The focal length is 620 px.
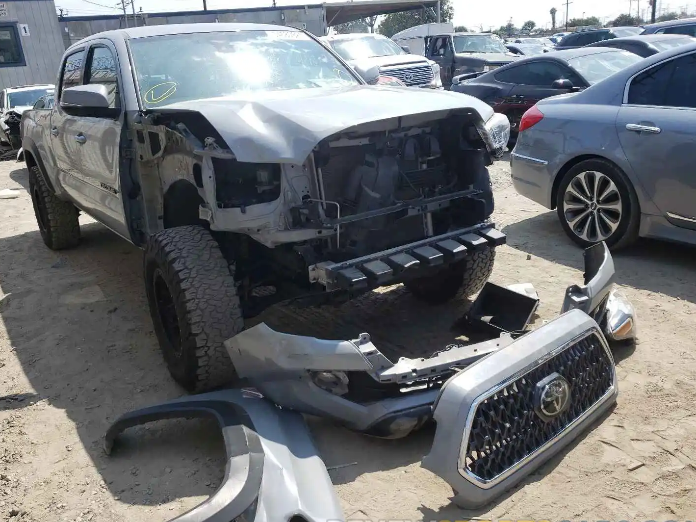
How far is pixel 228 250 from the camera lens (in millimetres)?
3638

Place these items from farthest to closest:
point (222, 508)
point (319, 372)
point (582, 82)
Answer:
point (582, 82)
point (319, 372)
point (222, 508)

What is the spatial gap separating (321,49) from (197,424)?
2916 millimetres

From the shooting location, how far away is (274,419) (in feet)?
9.19

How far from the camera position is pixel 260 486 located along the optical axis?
232 centimetres

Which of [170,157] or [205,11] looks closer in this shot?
[170,157]

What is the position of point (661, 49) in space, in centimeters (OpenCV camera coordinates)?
(503, -339, 1017)

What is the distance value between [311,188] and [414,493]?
1491 mm

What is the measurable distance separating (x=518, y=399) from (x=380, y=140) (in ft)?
4.81

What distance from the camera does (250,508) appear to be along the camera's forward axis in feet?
7.33

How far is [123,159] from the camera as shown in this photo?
394cm

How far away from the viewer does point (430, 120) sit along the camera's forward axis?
3.40m

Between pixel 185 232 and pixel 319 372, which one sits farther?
pixel 185 232

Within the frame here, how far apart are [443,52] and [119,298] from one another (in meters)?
13.6

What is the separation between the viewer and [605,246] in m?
3.52

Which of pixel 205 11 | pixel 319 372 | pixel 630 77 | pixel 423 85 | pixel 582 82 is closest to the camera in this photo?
pixel 319 372

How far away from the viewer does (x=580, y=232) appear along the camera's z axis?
17.6ft

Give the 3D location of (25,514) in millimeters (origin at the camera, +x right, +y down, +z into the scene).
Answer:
(-1362, 1073, 2601)

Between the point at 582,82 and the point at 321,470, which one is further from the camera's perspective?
the point at 582,82

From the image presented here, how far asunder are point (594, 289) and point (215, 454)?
2027 mm

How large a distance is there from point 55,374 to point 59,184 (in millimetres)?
2383

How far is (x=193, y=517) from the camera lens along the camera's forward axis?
2.11 meters

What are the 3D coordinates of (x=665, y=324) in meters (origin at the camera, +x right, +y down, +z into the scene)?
(1.99, 0.40, 3.93)
